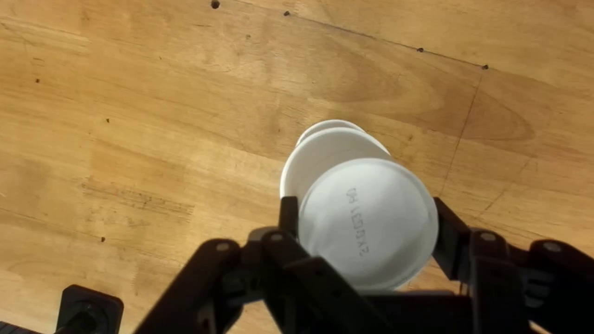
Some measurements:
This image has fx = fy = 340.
Depth comparison of the spot at pixel (439,182) and the spot at pixel (371,178): the farther is the spot at pixel (439,182).
The range from the camera to the spot at pixel (43,142) is 401 mm.
The spot at pixel (495,76) appears at a camera distance of 350 mm.
